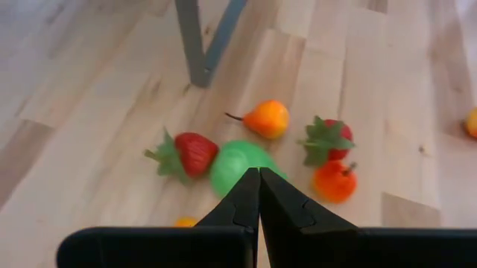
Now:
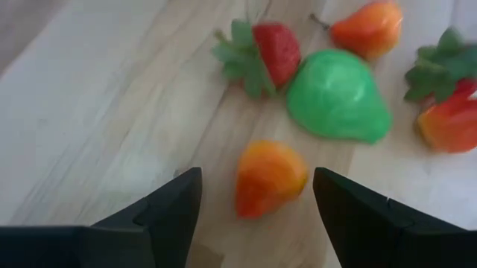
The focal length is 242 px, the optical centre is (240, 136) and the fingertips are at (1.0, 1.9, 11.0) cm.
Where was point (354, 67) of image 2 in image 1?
[254, 150]
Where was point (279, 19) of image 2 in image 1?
[205, 118]
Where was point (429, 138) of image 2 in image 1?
[318, 192]
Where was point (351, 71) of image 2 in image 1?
[251, 154]
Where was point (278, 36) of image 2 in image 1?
[191, 144]
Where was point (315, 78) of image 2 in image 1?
[222, 166]
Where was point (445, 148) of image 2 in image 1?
[327, 199]
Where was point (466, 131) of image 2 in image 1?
[337, 186]
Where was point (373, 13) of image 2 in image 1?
[263, 111]
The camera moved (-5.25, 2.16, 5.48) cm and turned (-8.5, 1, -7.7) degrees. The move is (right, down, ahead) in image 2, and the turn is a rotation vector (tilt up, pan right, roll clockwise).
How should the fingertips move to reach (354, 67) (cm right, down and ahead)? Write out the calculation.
In image 1: (254, 150)
Lens distortion: small
With the camera's turn undone = (254, 150) rotated by (8.5, -1, 7.7) degrees = (250, 116)
Parallax in x = 250 − 354 = -104 px
Pixels from centre = 250 − 240 = 10 px
Depth = (focal length × move right − pixels from centre × move ahead) ÷ parallax = (242 × (-5.25) − 10 × 5.48) ÷ (-104) = (-1270.5 − 54.8) ÷ (-104) = -1325.3 ÷ (-104) = 12.7 cm
Right of the camera = (x − centre x) × depth ÷ focal length = (354 − 240) × 12.7 ÷ 242 = 6.0 cm
Down from the camera = (y − centre y) × depth ÷ focal length = (67 − 136) × 12.7 ÷ 242 = -3.6 cm
Offset = (right, down, depth) − fingertips = (6.0, -3.6, 12.7) − (1.0, 1.9, 11.0) = (5.0, -5.5, 1.7) cm
Between the fingers? no
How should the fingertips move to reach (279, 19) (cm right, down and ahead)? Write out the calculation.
In image 1: (205, 118)
Lens distortion: small
With the camera's turn undone = (205, 118) rotated by (8.5, -1, 7.7) degrees = (205, 76)
Parallax in x = 205 − 279 = -74 px
Pixels from centre = 205 − 240 = -35 px
Depth = (focal length × move right − pixels from centre × move ahead) ÷ parallax = (242 × (-5.25) − (-35) × 5.48) ÷ (-74) = (-1270.5 − (-191.8)) ÷ (-74) = -1078.7 ÷ (-74) = 14.6 cm
Right of the camera = (x − centre x) × depth ÷ focal length = (279 − 240) × 14.6 ÷ 242 = 2.4 cm
Down from the camera = (y − centre y) × depth ÷ focal length = (19 − 136) × 14.6 ÷ 242 = -7.1 cm
Offset = (right, down, depth) − fingertips = (2.4, -7.1, 14.6) − (1.0, 1.9, 11.0) = (1.4, -9.0, 3.6) cm
Between the fingers? no
